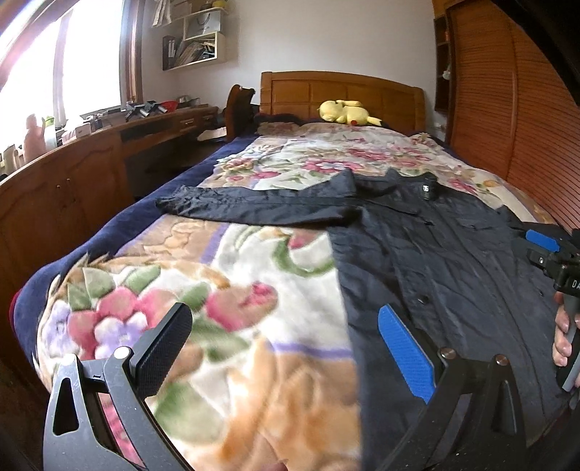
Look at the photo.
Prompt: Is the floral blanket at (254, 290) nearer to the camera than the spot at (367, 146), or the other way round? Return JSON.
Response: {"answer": "floral blanket at (254, 290)"}

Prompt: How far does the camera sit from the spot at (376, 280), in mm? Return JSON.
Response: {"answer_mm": 243}

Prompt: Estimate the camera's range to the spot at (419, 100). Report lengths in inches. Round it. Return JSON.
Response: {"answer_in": 55}

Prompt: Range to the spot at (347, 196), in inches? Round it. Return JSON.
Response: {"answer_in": 16}

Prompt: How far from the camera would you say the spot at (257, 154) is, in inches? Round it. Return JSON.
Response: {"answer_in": 33}

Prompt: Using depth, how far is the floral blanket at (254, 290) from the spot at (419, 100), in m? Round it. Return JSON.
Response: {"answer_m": 2.12}

